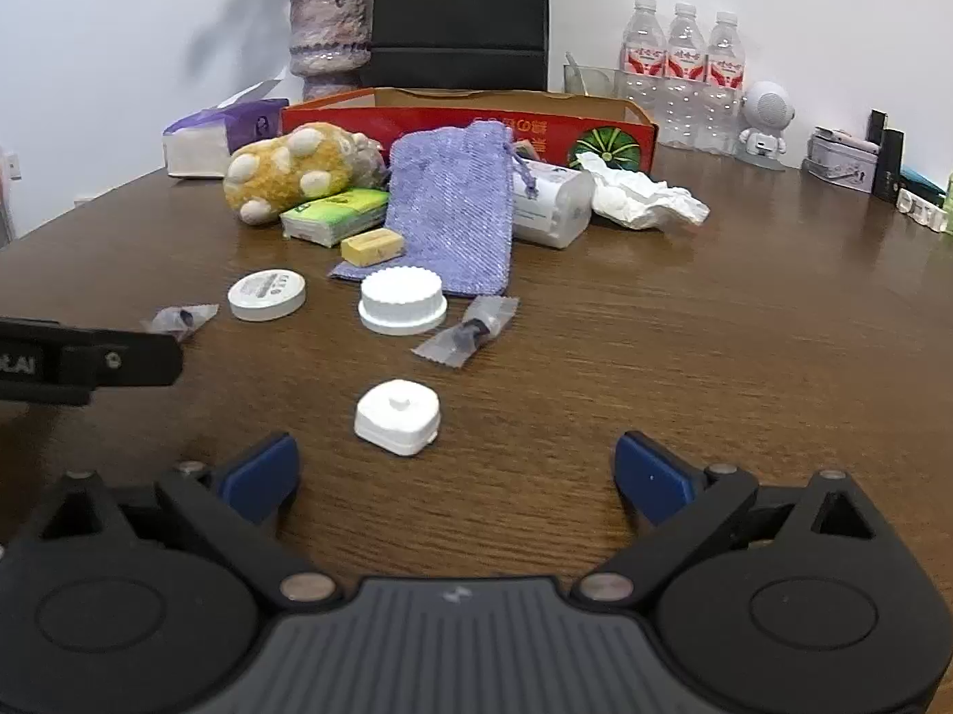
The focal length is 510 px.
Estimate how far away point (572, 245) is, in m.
0.322
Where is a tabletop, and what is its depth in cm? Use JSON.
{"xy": [730, 373], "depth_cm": 20.3}
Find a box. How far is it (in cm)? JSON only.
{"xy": [429, 117], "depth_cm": 39.4}
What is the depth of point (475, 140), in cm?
31.9
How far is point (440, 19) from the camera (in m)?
0.633
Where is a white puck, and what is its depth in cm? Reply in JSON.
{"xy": [398, 416], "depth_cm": 16.7}
